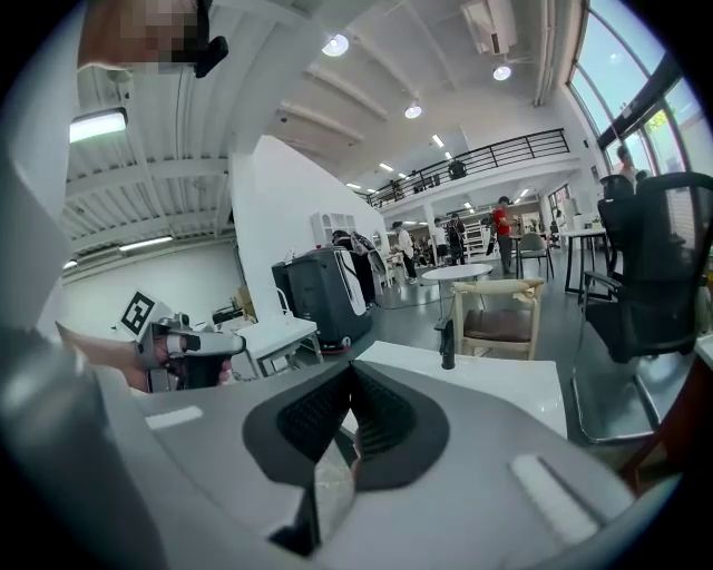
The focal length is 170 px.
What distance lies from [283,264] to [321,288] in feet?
1.674

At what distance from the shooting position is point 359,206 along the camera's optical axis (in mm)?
4104

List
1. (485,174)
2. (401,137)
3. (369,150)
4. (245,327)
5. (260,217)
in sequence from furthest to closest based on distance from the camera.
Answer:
(369,150), (401,137), (485,174), (260,217), (245,327)

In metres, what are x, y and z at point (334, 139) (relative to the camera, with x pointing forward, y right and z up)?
(5.472, -0.689, 5.522)

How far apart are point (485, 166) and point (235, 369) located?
747.2 cm

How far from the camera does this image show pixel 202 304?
3441 mm

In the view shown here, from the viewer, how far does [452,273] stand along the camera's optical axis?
1058mm

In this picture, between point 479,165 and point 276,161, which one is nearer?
point 276,161

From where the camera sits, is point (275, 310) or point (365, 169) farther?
point (365, 169)

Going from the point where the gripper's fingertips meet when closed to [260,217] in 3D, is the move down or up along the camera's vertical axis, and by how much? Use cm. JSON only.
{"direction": "up", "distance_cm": 78.0}

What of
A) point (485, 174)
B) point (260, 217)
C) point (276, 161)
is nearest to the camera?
point (260, 217)

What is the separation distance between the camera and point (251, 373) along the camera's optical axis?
5.102ft

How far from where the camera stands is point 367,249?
2592 mm

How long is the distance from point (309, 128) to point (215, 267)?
5491mm

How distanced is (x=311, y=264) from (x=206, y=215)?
126.48 inches

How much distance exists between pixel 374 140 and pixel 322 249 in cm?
662.1

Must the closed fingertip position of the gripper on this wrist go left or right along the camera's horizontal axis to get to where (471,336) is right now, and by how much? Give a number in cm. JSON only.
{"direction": "right", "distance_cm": 59.2}

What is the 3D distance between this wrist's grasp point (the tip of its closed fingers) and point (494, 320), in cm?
102.4

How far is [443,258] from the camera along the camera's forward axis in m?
4.967

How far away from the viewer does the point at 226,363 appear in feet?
0.668

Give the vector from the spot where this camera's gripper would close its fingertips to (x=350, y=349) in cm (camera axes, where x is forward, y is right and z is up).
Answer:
(156.5, -1.5, -65.5)

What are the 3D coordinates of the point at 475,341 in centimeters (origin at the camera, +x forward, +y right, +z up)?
(67.8, 58.5, -29.0)

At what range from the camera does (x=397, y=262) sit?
419.4cm

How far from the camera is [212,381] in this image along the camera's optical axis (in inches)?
6.91

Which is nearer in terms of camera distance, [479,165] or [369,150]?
[479,165]

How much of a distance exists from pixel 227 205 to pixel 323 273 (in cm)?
246.9

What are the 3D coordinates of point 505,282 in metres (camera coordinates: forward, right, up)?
(0.516, 0.582, -0.006)
